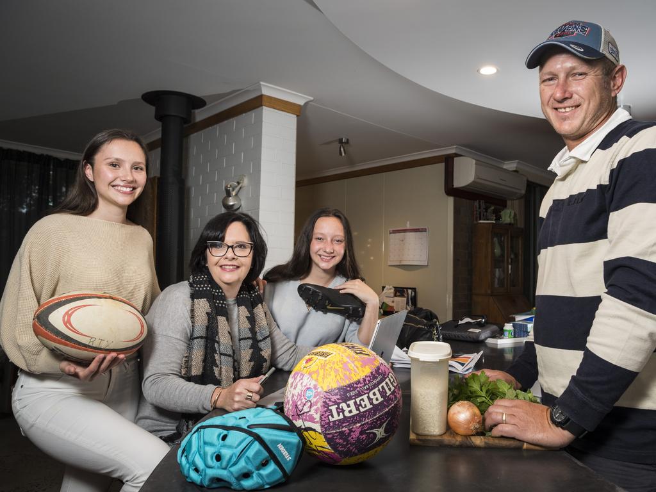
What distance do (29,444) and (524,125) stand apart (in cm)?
533

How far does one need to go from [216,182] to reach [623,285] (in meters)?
4.19

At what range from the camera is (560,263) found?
3.77 feet

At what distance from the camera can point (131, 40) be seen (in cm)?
326

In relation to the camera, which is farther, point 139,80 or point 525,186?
point 525,186

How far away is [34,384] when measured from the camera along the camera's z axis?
154 centimetres

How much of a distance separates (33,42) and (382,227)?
4.75 metres

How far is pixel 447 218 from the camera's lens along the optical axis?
246 inches

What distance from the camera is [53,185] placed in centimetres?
630

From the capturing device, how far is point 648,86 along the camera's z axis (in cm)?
343

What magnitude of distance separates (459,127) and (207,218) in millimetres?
2831

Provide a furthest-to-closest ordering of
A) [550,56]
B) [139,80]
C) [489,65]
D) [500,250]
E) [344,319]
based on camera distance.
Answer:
1. [500,250]
2. [139,80]
3. [489,65]
4. [344,319]
5. [550,56]

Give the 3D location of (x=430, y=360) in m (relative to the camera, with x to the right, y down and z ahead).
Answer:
(0.21, 0.24, 1.00)

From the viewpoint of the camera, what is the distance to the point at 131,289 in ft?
5.80

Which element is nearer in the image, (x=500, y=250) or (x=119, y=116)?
(x=119, y=116)

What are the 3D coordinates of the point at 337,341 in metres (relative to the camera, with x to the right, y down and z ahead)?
(0.04, 0.45, 2.27)

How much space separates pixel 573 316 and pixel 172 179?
12.4ft

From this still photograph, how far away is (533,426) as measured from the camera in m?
0.99

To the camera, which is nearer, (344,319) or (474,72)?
(344,319)

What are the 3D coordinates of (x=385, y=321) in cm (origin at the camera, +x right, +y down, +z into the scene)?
(20, 26, 169)

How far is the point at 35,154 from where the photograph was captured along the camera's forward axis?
6152 mm

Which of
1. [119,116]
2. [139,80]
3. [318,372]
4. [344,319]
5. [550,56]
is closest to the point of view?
[318,372]

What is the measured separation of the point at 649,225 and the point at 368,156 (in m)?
5.80
